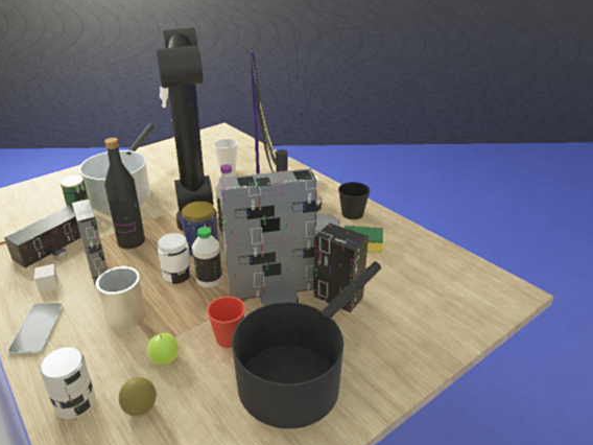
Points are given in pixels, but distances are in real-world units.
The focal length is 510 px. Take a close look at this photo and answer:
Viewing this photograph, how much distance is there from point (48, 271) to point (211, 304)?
0.450 meters

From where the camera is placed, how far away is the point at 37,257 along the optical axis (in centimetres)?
129.3

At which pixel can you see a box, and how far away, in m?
(338, 262), 1.095 m

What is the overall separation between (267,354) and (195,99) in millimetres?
623

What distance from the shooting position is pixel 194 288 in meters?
1.210

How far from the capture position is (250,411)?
91.7 cm

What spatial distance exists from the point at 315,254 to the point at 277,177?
0.193 m

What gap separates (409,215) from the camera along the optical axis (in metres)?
2.889

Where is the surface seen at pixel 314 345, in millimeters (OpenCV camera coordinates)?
(36, 246, 1037)

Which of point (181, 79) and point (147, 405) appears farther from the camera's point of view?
point (181, 79)

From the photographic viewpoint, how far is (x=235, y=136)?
78.25 inches

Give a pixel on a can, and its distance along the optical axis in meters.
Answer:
(68, 382), 0.858 meters

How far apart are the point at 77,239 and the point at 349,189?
0.783 m

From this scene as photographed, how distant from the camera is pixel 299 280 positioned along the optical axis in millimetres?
1185

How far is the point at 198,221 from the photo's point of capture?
1.252 metres

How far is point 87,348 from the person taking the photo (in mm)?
1049

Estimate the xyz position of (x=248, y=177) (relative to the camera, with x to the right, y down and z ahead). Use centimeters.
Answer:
(-10.0, -9.6, 106.4)

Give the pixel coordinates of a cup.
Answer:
[226, 154]

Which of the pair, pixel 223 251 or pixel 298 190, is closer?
pixel 298 190

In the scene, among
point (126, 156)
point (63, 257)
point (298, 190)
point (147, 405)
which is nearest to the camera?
point (147, 405)
